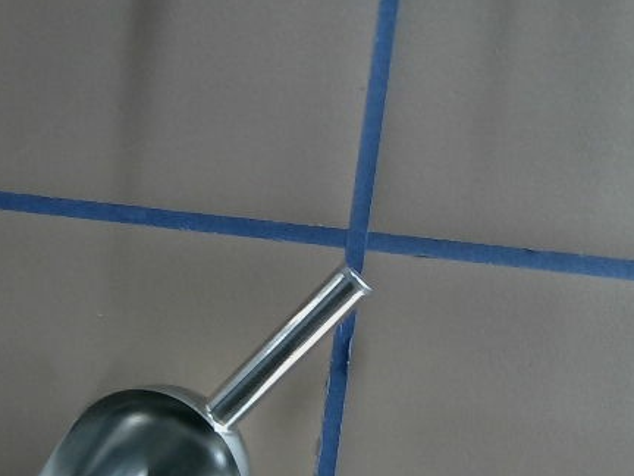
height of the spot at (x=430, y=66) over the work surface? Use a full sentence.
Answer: Measured up from the work surface, the spot at (x=430, y=66) is at 0.0 cm.
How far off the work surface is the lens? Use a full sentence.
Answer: The lens's height over the work surface is 35.9 cm.
